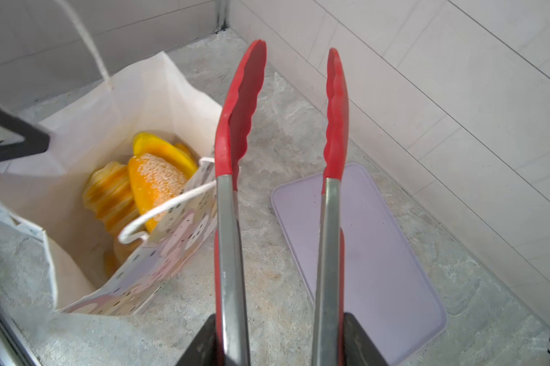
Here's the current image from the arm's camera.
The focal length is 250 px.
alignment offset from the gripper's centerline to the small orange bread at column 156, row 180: 144 mm left, 39 mm down
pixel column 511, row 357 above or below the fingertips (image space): below
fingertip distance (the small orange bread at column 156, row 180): 257 mm
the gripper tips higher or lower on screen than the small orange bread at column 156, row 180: lower
